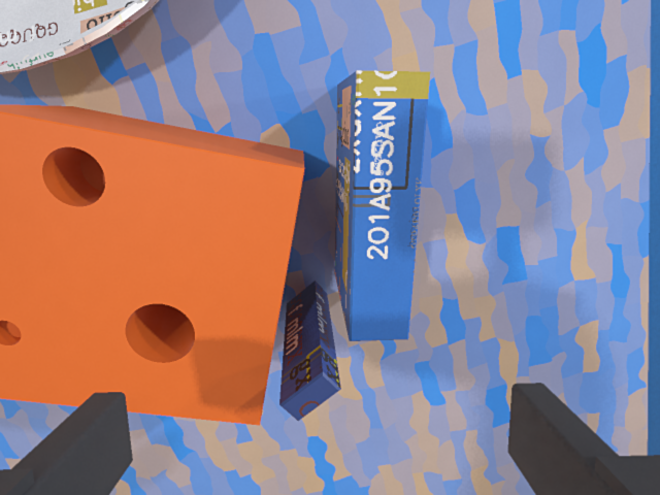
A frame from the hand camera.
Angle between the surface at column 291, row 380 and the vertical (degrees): 0 deg
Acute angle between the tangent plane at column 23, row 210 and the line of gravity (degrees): 90 deg
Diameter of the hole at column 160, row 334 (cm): 3 cm
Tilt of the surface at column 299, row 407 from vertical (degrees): 90 deg
